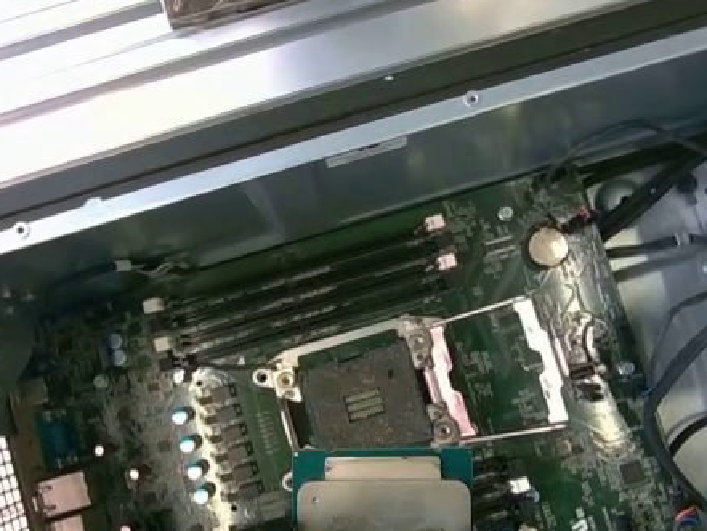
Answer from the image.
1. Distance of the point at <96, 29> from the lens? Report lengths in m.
The depth is 0.378 meters.
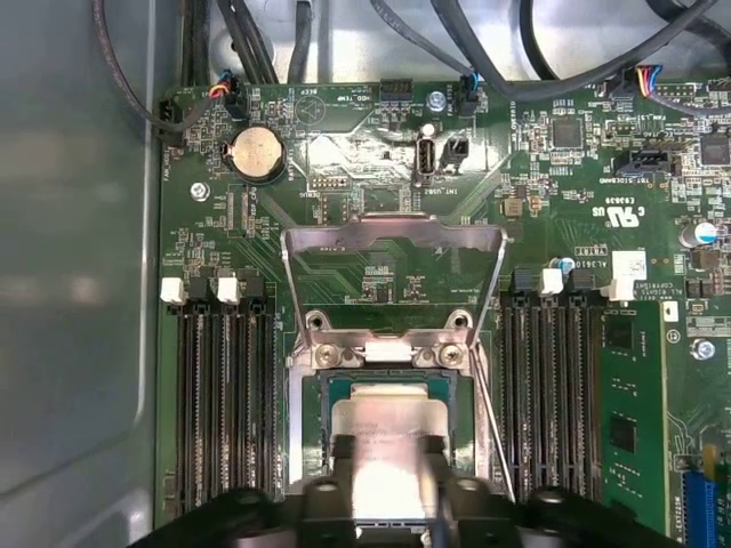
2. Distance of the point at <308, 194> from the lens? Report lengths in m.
The depth is 0.179 meters.
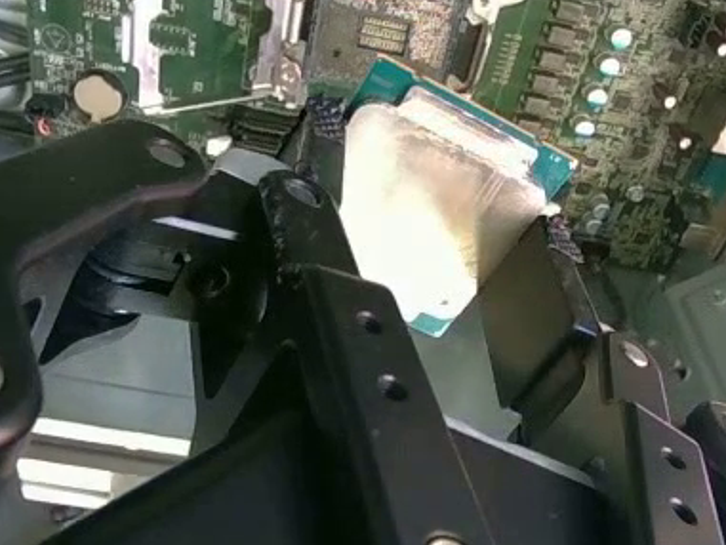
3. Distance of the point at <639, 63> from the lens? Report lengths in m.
The depth is 0.305 meters.
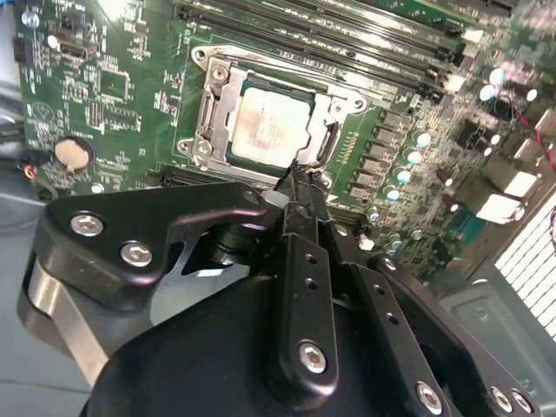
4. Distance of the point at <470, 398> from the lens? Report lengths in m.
The depth is 0.079 meters.
